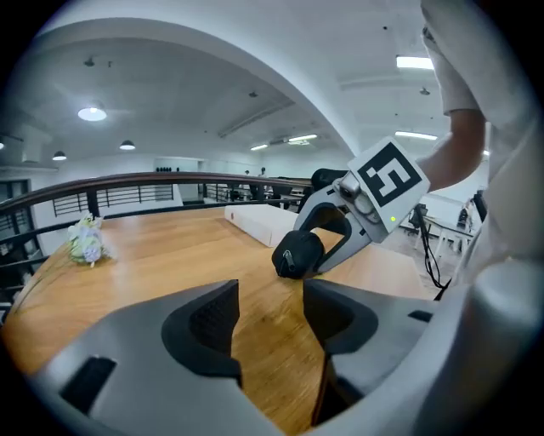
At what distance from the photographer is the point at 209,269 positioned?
0.236 m

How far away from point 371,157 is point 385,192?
4.3 centimetres

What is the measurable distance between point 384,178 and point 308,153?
540.1cm

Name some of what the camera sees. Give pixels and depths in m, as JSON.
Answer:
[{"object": "case", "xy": [296, 252], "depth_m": 0.167}]

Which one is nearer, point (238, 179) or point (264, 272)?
point (264, 272)

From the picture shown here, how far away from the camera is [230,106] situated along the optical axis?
2918mm

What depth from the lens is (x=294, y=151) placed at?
5024 mm

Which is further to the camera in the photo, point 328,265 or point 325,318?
point 328,265

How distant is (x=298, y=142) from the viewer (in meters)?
4.577

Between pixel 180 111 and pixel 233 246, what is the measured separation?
4845mm

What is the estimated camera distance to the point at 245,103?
2.782 m

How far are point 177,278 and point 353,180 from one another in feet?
1.034

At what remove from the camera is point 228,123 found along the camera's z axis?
4004 mm

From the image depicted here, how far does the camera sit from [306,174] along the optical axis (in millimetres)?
4817

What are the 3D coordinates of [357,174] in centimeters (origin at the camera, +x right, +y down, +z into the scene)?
(10.0, -4.9, 12.8)

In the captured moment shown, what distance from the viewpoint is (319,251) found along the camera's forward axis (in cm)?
17.8

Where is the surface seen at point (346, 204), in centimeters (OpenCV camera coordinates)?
(10.3, -1.8, 16.1)

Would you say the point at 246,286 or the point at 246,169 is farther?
the point at 246,169
